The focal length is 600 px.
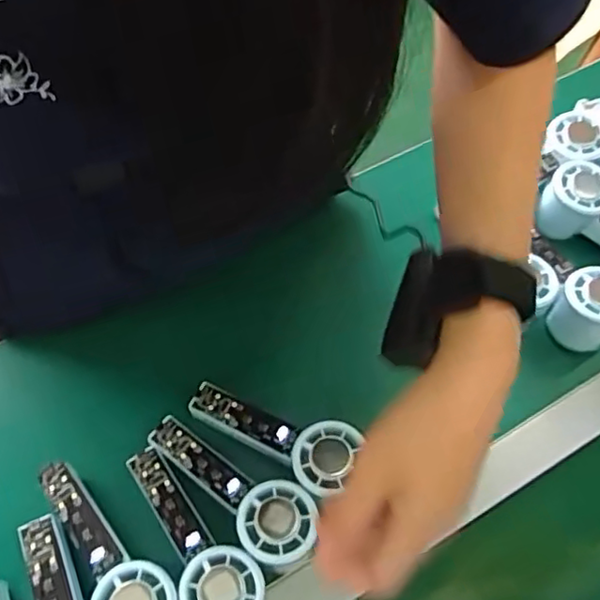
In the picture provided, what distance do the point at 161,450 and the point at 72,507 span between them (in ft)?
0.244

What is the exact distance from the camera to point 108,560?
411 millimetres

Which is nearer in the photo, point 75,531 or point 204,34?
point 204,34

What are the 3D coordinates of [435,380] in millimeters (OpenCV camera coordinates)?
(64, 39, 288)

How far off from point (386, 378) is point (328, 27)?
34.7 cm

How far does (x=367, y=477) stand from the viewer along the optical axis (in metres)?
0.290

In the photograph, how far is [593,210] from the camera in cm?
56.8

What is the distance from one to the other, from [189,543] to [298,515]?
78mm

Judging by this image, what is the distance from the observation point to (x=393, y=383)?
0.497 metres

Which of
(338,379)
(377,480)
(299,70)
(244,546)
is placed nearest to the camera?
(299,70)

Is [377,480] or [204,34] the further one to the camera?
[377,480]

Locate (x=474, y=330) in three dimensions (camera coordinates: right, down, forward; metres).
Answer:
(0.082, 0.014, 0.286)

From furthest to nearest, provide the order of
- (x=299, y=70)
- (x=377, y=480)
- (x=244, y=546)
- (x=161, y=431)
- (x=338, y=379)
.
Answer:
(x=338, y=379) > (x=161, y=431) > (x=244, y=546) > (x=377, y=480) > (x=299, y=70)

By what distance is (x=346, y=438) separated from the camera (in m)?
0.443

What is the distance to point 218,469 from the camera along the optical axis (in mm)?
443

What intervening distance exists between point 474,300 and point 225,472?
0.241 meters

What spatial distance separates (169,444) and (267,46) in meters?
0.335

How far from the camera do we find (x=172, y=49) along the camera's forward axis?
8.47 inches

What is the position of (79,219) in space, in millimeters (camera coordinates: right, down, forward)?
(-140, -51, 376)

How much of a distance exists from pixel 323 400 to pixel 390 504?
0.750 ft

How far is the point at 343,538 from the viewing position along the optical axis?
29.4cm

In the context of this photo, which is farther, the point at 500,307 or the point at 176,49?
the point at 500,307

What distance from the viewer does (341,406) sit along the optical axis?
0.509 meters
